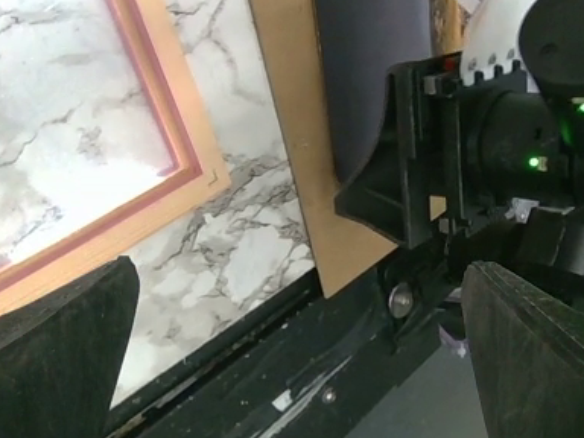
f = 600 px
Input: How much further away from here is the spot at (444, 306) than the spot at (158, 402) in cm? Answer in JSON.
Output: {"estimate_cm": 16.6}
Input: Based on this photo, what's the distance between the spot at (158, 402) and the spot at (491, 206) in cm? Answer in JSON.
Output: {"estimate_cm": 22.8}
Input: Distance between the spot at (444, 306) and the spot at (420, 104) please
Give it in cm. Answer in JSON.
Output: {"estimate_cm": 27.5}
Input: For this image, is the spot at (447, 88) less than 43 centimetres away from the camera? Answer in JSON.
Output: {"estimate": true}
